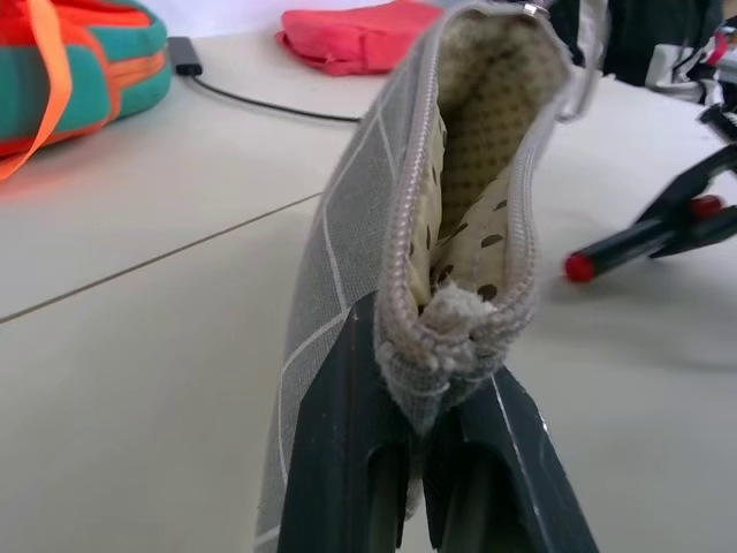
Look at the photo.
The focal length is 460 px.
the surface at 47,30 distance from lens: 10.9 inches
distance camera to the surface at 154,108: 16.6 inches
measured depth of the surface at 17,331: 8.2 inches
camera depth of the surface at 6,144: 11.6 inches
camera-to-surface at 8,316 distance: 8.4 inches
the surface at 434,419 compared to the surface at 121,264, nearer: the surface at 434,419
